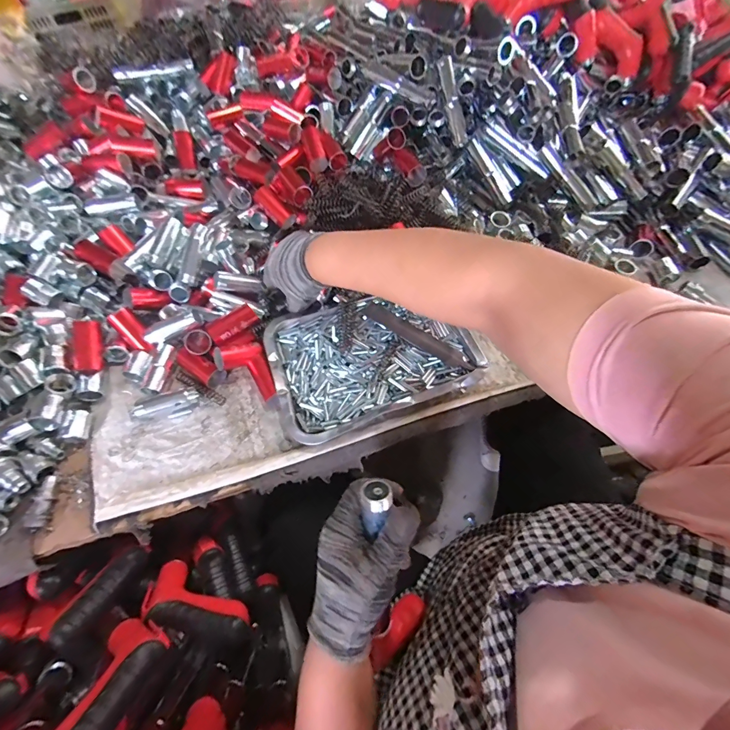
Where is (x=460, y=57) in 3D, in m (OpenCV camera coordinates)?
(0.155, -0.501, 0.604)

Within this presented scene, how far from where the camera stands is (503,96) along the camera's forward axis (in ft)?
1.902

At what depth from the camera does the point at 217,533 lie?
1.685 ft

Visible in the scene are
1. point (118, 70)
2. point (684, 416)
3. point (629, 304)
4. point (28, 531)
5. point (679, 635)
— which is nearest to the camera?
point (679, 635)

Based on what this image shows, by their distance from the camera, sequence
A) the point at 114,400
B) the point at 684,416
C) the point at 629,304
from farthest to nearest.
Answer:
1. the point at 114,400
2. the point at 629,304
3. the point at 684,416

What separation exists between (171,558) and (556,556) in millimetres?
469

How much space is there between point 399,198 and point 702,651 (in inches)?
20.21

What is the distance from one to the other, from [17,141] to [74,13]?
6.035ft

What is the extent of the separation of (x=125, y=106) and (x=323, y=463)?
0.686 meters

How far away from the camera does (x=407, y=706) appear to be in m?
0.262

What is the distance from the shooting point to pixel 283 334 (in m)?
0.496

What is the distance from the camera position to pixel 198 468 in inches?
17.12

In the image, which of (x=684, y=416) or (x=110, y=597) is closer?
(x=684, y=416)

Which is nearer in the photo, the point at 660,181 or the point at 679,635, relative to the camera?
the point at 679,635

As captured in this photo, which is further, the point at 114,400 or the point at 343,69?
the point at 343,69

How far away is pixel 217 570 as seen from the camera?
0.461 m

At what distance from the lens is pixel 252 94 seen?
0.655 m

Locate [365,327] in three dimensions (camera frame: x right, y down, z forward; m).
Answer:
(0.000, -0.051, 0.502)

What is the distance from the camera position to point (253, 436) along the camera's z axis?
45.1 centimetres

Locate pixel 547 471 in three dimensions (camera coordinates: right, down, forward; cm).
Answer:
(25.2, 14.6, 51.1)

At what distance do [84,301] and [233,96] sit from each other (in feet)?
1.488

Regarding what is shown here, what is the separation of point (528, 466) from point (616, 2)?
3.110 feet

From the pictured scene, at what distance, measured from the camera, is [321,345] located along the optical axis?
48.4cm
